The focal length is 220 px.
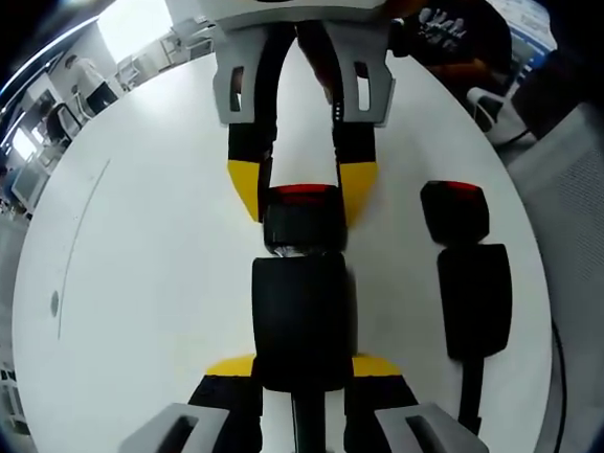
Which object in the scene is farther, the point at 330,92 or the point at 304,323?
the point at 330,92

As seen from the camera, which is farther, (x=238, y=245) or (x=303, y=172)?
(x=303, y=172)

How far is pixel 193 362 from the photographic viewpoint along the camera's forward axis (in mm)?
120

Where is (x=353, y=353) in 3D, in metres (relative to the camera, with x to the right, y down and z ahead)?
(0.032, 0.077, 0.117)

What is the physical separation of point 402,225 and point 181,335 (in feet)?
0.60

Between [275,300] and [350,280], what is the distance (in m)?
0.06

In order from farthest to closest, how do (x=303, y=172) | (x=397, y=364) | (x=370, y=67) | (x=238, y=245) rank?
(x=303, y=172), (x=238, y=245), (x=397, y=364), (x=370, y=67)

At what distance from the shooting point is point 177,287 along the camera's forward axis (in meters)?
0.15

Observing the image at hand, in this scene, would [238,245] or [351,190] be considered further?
[238,245]

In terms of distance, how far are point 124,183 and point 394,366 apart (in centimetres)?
32.6

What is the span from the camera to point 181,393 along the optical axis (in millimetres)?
108

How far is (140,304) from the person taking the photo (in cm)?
14.2

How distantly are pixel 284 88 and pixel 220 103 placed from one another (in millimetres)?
193

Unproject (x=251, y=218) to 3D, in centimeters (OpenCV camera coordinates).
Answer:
(-3.5, -0.6, 15.1)

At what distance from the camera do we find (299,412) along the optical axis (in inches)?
3.56

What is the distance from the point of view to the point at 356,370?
7.7cm

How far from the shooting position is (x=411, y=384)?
10.2cm

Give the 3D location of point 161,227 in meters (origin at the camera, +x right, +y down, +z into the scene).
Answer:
(-0.128, -0.002, 0.174)

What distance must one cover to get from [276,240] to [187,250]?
0.08 m

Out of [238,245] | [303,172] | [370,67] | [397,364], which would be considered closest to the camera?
[370,67]

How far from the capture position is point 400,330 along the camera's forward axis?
0.393 ft

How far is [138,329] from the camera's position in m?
0.13
